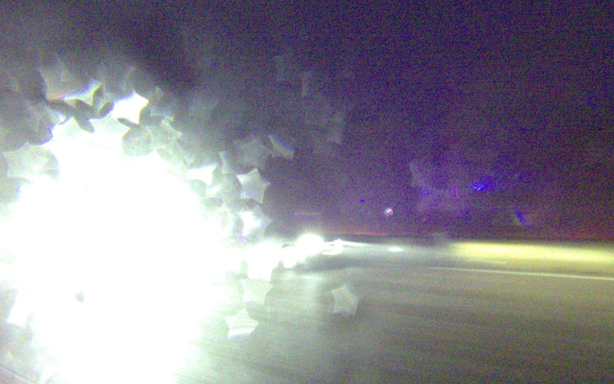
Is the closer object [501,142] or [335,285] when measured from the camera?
[335,285]

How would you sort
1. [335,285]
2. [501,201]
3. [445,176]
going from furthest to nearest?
[445,176], [501,201], [335,285]

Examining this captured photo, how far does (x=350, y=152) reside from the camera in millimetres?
69826

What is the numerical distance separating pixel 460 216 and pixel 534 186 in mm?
3925

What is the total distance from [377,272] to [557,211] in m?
15.4

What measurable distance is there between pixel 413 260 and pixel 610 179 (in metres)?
13.4

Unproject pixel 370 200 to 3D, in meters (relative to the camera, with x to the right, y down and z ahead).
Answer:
(3.94, 0.55, 30.35)

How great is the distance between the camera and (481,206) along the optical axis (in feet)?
85.9

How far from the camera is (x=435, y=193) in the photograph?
2782 cm

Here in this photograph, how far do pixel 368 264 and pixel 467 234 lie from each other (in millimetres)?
13208

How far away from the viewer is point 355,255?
53.0ft

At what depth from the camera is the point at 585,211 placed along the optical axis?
23342 mm

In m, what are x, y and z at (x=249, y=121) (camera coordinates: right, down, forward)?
(-0.23, -0.27, 1.91)

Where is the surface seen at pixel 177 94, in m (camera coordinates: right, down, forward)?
(-0.65, -0.47, 2.40)

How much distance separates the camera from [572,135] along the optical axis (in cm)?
2361

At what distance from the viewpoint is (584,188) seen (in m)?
23.4

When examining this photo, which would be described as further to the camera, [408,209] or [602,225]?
[408,209]

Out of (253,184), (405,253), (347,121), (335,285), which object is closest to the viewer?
(335,285)

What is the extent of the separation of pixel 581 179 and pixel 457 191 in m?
5.87

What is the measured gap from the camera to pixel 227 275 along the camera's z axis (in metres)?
12.6

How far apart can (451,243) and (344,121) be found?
44627 mm

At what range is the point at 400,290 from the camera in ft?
31.5
